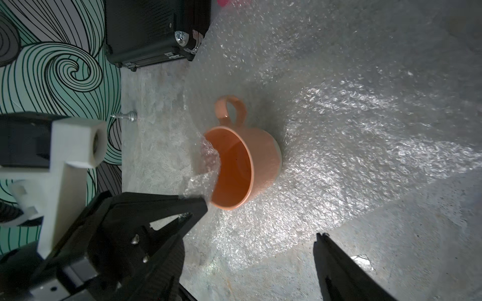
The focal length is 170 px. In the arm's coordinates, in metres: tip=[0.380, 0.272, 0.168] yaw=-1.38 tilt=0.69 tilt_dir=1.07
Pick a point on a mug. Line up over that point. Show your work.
Mug: pixel (260, 162)
Going straight down, the gripper lands at: (310, 184)
Offset right in the image ≈ -0.037 m
Offset up in the image ≈ 0.034 m
Image right, in the arm's axes = (cos(yaw), sin(yaw)) = (cos(-1.38), sin(-1.38)) = (0.190, -0.982)
Image up, in the arm's axes = (-sin(yaw), cos(yaw)) = (0.982, 0.190)
Move = offset right × image right + offset up × image up = -0.037 × (0.190, -0.982) + 0.034 × (0.982, 0.190) = (0.026, 0.043) m
New position = tip + move = (0.380, 0.272) + (0.026, 0.043) = (0.406, 0.315) m
Length of the move = √(0.026² + 0.043²) = 0.050 m
Lined up already (within 0.02 m)? 0.050 ≥ 0.02, so no
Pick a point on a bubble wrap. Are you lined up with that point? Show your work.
Bubble wrap: pixel (339, 117)
Going straight down, the gripper lands at: (310, 184)
Offset right in the image ≈ 0.033 m
Offset up in the image ≈ 0.082 m
Image right, in the arm's axes = (cos(yaw), sin(yaw)) = (cos(-1.38), sin(-1.38)) = (0.190, -0.982)
Image up, in the arm's axes = (-sin(yaw), cos(yaw)) = (0.982, 0.190)
Move = offset right × image right + offset up × image up = 0.033 × (0.190, -0.982) + 0.082 × (0.982, 0.190) = (0.087, -0.017) m
New position = tip + move = (0.380, 0.272) + (0.087, -0.017) = (0.467, 0.255) m
Length of the move = √(0.087² + (-0.017)²) = 0.089 m
Lined up (within 0.02 m)? 0.089 ≥ 0.02, so no
